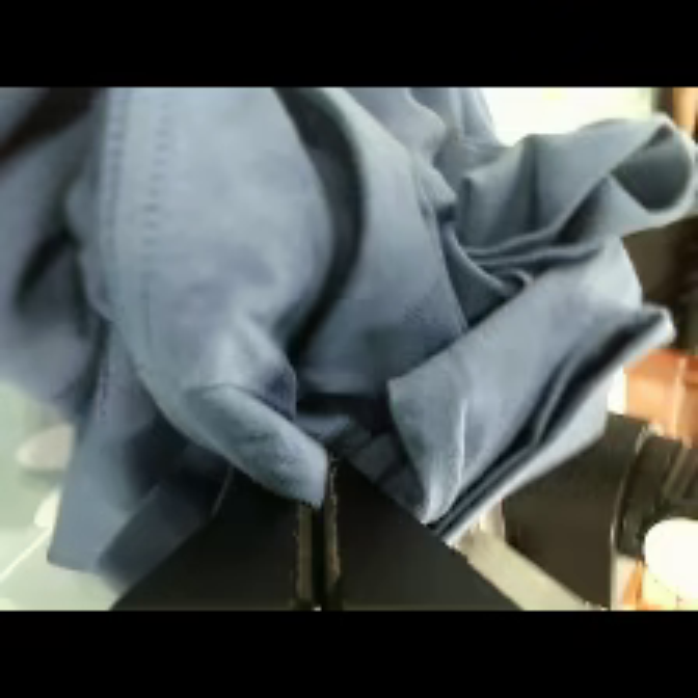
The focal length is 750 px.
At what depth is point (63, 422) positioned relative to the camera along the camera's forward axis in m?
0.223

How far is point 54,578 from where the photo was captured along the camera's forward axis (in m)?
0.233

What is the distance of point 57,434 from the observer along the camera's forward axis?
22.3 centimetres

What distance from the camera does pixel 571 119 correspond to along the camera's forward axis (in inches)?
19.25

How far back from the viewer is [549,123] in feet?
1.503

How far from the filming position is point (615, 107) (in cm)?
55.6
